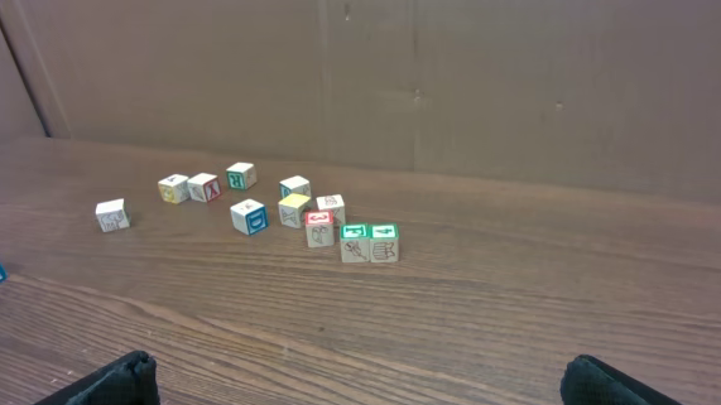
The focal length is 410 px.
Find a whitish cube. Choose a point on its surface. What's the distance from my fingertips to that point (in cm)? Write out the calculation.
Where the fingertips would meet: pixel (369, 375), depth ≈ 9.5 cm
Whitish cube: pixel (355, 232), depth ≈ 42.9 cm
Forward = object depth - fingertip depth = 42.9 - 9.5 = 33.4 cm
Right of the fingertips ≈ -1.5 cm
Down from the fingertips ≈ -2.7 cm
Straight-line distance = √(forward² + right² + down²) = √(33.4² + (-1.5)² + (-2.7)²) = 33.5 cm
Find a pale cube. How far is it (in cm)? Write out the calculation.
Pixel: (318, 220)
Edges: (318, 211), (321, 246)
Apparent span = √((321 - 318)² + (246 - 211)²) = 35 px
Physical span ≈ 4.0 cm
Depth = focal length × physical span / apparent span = 410 × 4.0 / 35 = 46.9 cm
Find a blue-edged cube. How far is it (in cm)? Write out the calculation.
Pixel: (249, 212)
Edges: (232, 221), (265, 213)
Apparent span = √((265 - 232)² + (221 - 213)²) = 34 px
Physical span ≈ 4.1 cm
Depth = focal length × physical span / apparent span = 410 × 4.1 / 34 = 49.4 cm
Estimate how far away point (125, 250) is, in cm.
47.5
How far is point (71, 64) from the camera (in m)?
0.81
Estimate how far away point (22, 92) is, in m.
0.90
